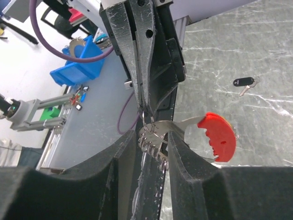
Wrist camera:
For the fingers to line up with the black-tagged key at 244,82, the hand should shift eight inches to the right.
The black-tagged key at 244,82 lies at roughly nineteen inches from the camera.
